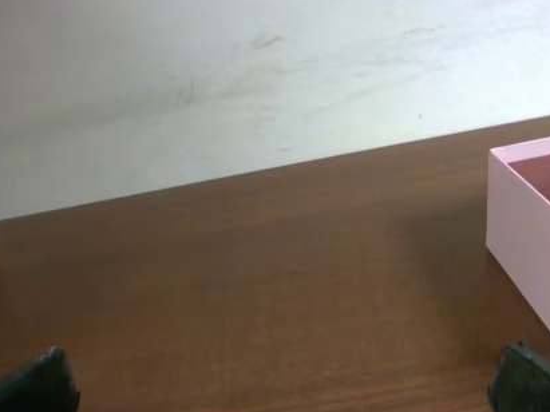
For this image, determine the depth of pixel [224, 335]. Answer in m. It's 0.357 meters away.
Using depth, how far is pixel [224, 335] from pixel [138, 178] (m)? approx 0.376 meters
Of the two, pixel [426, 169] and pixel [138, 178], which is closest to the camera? The nearer one is pixel [426, 169].
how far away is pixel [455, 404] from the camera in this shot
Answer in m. 0.257 meters from the camera.
